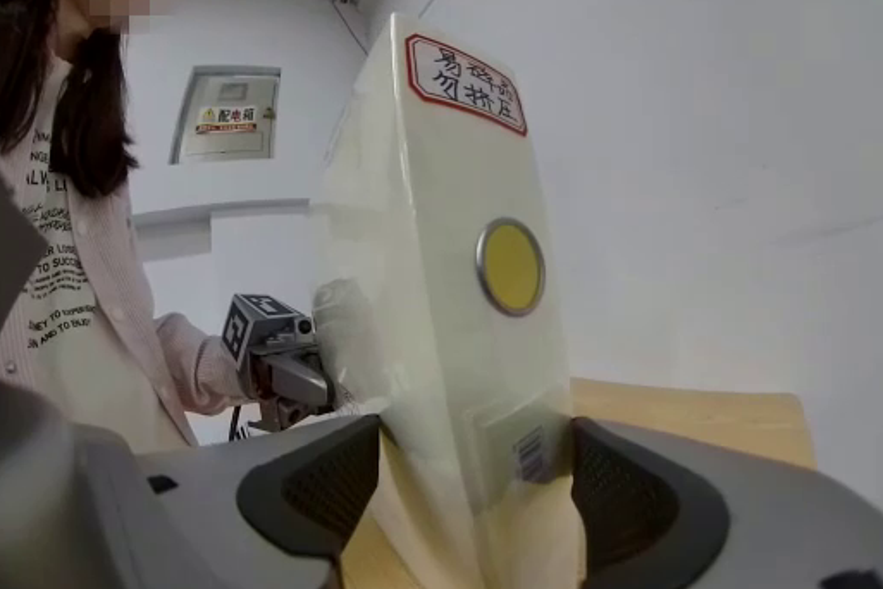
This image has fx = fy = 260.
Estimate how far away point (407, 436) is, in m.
0.096
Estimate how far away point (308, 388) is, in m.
0.186
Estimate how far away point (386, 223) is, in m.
0.088
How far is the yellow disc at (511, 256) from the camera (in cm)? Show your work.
True size ≈ 3.5 cm
Edges: (511, 219), (511, 316)
Size in pixels = 316 - 219 = 97 px
Distance from the camera = focal length · true size / size in pixels = 260 · 3.5 / 97 = 9.4 cm
